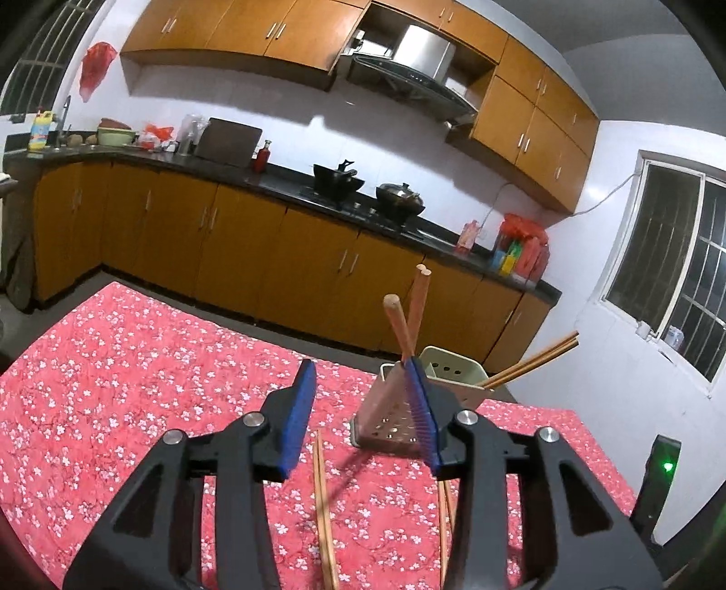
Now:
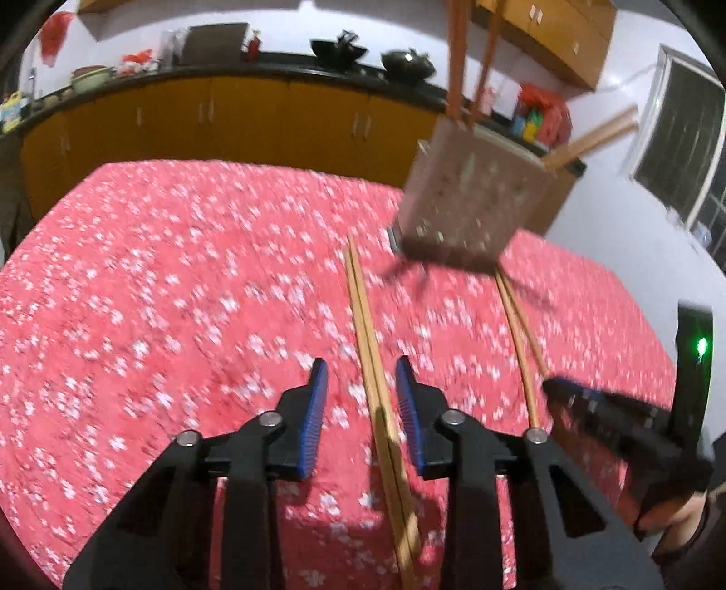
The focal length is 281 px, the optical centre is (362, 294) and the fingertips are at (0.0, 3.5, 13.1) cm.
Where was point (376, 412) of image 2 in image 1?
[325, 563]
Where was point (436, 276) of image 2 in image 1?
[383, 465]
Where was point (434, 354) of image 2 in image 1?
[370, 528]
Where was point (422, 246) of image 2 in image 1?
[375, 441]
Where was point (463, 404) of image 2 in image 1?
[387, 560]
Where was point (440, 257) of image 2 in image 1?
[390, 447]
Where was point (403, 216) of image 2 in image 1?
[362, 420]
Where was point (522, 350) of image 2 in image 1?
[443, 522]
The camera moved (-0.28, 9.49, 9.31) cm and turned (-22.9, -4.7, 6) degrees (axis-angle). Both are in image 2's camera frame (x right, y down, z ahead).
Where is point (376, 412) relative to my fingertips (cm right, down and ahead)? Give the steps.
In image 1: (325, 563)
Lens distortion: too large to triangulate
Depth ≈ 15.8 cm
Right of the camera ≈ 0.9 cm
Down from the camera ≈ 7.1 cm
From the fingertips = (right, down, depth) − fingertips = (0.9, 7.1, 15.8) − (0.0, 3.5, 13.1) = (0.9, 3.6, 2.7) cm
Would the fingertips close on that exact spot? no
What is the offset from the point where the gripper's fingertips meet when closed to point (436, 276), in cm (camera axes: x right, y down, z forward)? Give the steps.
In image 1: (383, 465)
Lens distortion: too large to triangulate
Depth ≈ 27.3 cm
Right of the camera ≈ 7.4 cm
Down from the camera ≈ -1.8 cm
From the fingertips = (right, down, depth) − fingertips = (7.4, -1.8, 27.3) − (0.0, 3.5, 13.1) = (7.4, -5.3, 14.2) cm
Would the fingertips close on that exact spot? no
